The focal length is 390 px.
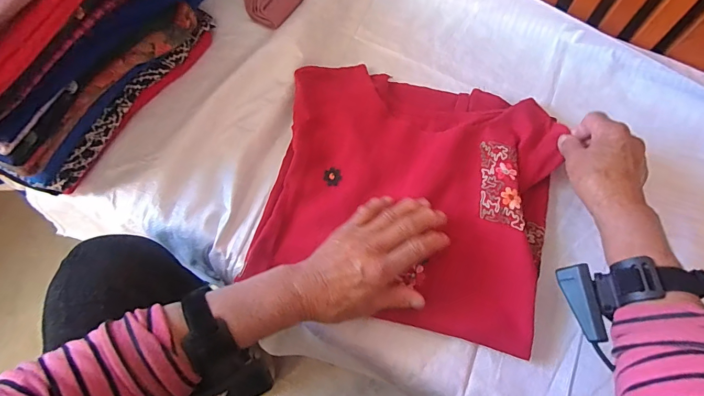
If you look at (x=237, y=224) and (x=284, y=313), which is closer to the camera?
(x=284, y=313)

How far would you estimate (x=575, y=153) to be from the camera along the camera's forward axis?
0.403 m

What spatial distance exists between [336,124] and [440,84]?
0.501 ft

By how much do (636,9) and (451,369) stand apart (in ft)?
1.567

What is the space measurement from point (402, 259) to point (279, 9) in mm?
377

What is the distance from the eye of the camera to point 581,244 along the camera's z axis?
0.441m

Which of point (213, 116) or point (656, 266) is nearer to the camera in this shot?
point (656, 266)

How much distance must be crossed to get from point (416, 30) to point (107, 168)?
435mm

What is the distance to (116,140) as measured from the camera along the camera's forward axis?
1.562 ft

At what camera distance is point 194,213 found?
17.85 inches

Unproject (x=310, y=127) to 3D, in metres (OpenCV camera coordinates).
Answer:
(-0.049, -0.085, 0.471)

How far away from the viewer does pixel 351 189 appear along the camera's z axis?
453mm

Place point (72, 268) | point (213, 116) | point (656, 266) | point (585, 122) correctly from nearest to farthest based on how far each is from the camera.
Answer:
point (656, 266)
point (72, 268)
point (585, 122)
point (213, 116)

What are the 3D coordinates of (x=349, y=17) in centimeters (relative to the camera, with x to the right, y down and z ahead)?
(-0.4, -24.9, 54.1)

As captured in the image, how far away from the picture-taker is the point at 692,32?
1.543 feet

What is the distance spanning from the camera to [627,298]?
0.324 m

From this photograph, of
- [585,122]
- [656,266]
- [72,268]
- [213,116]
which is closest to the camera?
[656,266]

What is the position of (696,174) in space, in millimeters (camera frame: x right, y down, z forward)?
(419, -29, 477)

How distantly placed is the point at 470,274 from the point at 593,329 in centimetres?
11.7

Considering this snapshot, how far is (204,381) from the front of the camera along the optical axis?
33.8 cm

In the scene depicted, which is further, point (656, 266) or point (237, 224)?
point (237, 224)

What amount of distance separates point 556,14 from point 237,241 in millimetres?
502

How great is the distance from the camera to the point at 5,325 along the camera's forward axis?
3.024 feet
